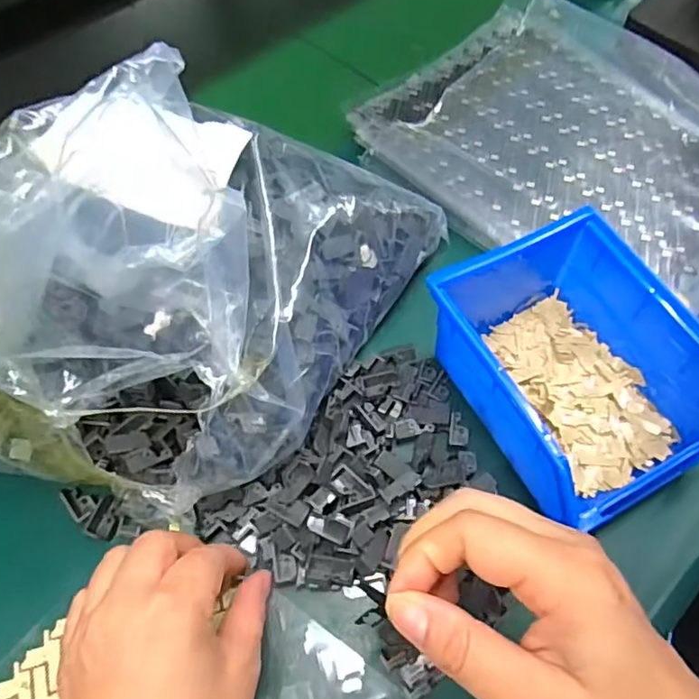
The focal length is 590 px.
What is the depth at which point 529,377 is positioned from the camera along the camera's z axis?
13.17 inches

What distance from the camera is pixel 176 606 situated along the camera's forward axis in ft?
0.70

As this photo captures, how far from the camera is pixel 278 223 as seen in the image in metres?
0.32

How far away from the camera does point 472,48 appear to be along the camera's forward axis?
49.4 cm

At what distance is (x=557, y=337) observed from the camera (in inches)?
13.69

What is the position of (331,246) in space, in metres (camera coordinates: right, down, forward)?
(-0.009, -0.054, 0.320)

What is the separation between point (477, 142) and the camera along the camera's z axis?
0.42m

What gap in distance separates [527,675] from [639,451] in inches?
7.02

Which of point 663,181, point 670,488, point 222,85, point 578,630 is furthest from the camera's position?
point 222,85

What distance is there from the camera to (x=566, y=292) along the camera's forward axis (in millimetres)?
358

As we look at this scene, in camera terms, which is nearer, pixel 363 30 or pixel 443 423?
pixel 443 423

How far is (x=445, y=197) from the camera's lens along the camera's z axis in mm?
401

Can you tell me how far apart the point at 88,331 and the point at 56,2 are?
410mm

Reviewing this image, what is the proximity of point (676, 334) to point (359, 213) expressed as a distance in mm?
178

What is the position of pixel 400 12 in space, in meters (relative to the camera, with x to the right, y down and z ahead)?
(0.052, -0.340, 0.622)

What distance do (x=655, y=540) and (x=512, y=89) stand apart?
0.34 metres

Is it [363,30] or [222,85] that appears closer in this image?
[222,85]

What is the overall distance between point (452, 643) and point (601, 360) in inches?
8.35

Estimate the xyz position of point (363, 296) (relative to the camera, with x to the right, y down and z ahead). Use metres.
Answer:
(0.009, -0.029, 0.337)

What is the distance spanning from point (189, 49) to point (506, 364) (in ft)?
2.85

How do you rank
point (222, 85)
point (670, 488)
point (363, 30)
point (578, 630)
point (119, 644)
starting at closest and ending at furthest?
point (578, 630) → point (119, 644) → point (670, 488) → point (222, 85) → point (363, 30)

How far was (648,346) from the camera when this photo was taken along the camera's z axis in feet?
1.04

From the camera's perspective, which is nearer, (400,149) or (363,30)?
(400,149)
